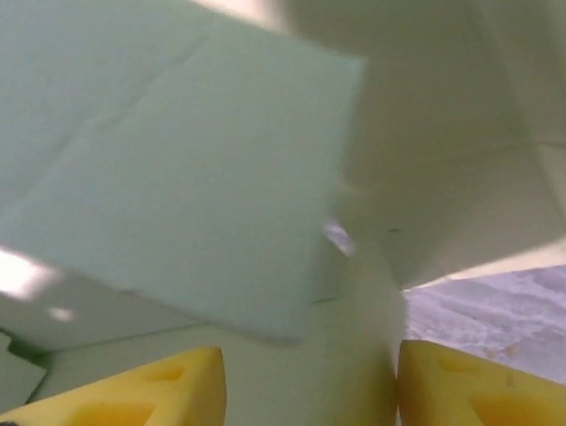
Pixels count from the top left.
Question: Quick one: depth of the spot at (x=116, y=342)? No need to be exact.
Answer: 166 millimetres

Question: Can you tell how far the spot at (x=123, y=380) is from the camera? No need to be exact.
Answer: 80 millimetres

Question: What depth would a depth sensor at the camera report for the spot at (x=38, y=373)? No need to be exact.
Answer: 179 millimetres

